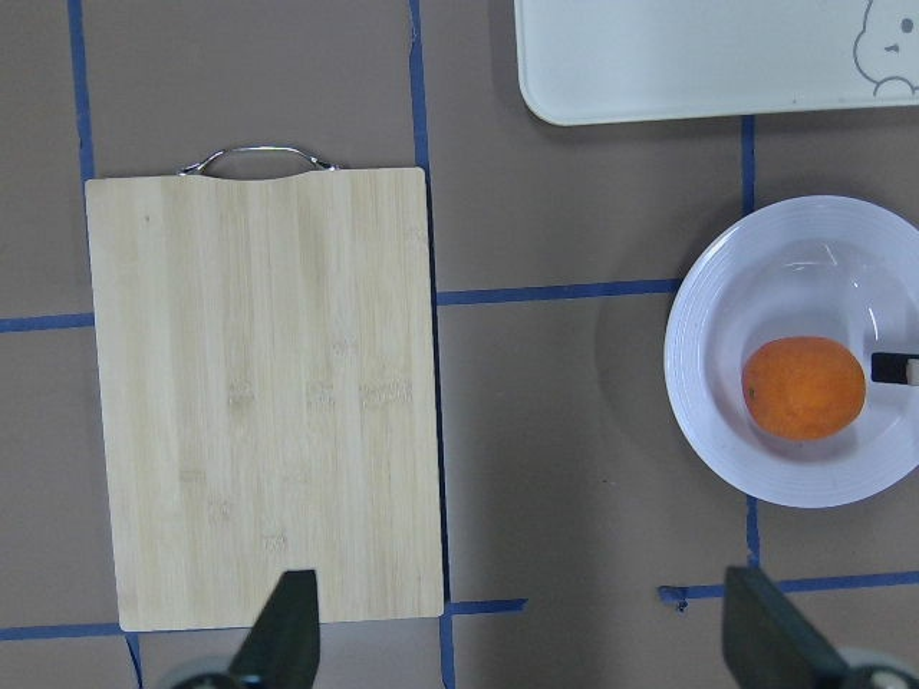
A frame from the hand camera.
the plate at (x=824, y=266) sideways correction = Right by 10in.
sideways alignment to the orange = Right by 8in.
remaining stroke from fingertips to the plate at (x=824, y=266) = 13in.
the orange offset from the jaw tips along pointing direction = 11in.
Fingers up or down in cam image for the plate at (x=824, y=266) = Up.
